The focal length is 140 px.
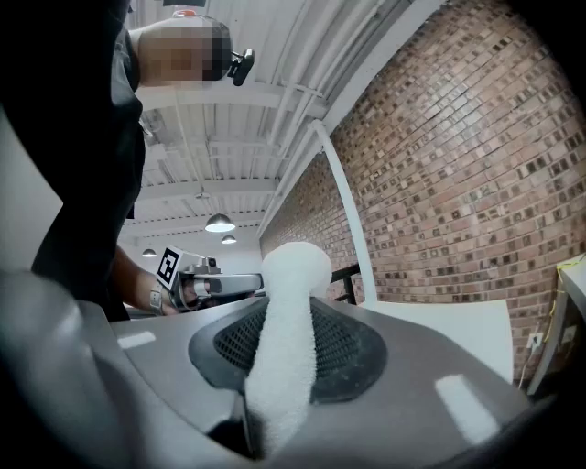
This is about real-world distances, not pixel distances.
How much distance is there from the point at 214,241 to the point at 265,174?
3.214m

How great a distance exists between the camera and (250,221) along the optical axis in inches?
173.37

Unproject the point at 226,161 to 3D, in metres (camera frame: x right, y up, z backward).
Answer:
(-1.150, 1.164, -2.107)

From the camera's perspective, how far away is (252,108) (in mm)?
1336

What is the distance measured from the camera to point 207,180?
2.309 metres

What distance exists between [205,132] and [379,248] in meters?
2.409

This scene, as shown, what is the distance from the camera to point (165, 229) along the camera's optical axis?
10.238 feet

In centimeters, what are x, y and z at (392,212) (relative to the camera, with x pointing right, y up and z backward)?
(73.1, 12.4, -88.1)

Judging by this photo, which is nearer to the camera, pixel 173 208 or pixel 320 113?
pixel 320 113

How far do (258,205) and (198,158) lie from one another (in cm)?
229.0

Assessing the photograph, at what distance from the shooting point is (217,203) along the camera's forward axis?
10.909 ft

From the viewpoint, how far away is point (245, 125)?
1552 millimetres

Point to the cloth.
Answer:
(296,267)

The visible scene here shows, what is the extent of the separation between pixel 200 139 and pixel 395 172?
2090 mm

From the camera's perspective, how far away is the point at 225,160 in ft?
6.812

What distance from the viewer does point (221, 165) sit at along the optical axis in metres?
2.140

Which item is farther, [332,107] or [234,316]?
[332,107]

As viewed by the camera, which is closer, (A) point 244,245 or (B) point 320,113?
(B) point 320,113
